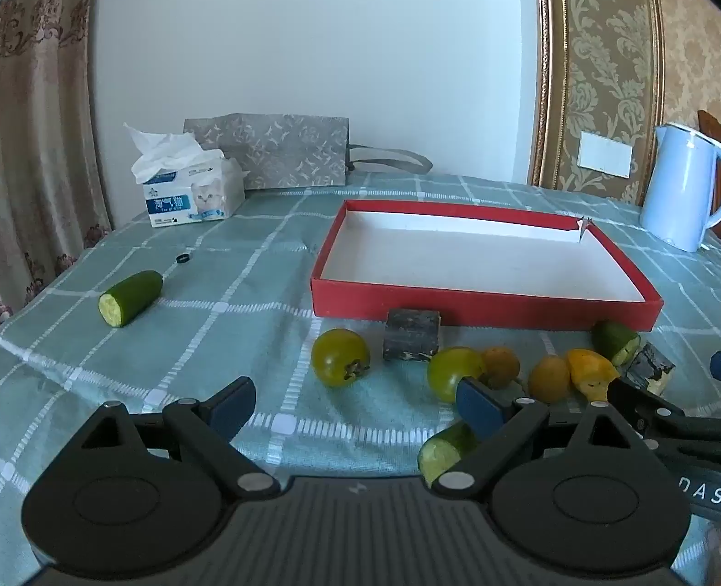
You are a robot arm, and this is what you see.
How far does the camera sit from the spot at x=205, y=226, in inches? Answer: 16.9 in
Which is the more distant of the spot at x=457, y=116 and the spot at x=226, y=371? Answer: the spot at x=457, y=116
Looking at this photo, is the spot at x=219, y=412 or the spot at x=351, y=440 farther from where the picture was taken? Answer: the spot at x=351, y=440
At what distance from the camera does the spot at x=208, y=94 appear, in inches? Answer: 29.0 in
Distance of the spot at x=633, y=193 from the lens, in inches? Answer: 26.8 in
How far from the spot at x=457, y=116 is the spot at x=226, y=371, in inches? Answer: 31.0 in
